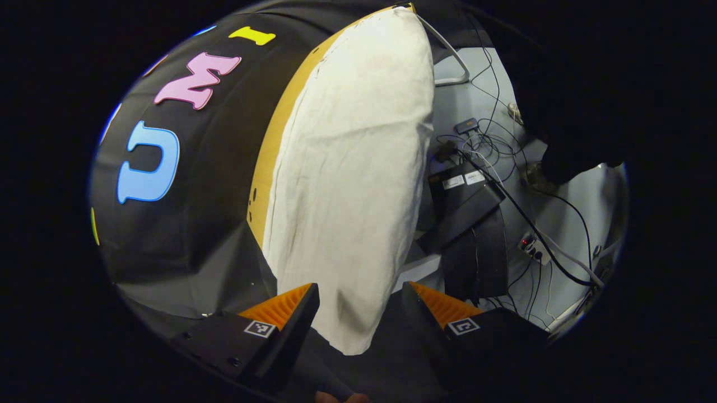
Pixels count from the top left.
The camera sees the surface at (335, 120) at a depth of 21.1 centimetres.
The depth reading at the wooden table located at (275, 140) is 50.2 centimetres.
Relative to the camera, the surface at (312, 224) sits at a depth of 21.7 centimetres.
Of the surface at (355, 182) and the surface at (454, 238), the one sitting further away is the surface at (454, 238).
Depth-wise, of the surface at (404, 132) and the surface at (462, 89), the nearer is the surface at (404, 132).
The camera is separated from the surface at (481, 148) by 67.2 centimetres.
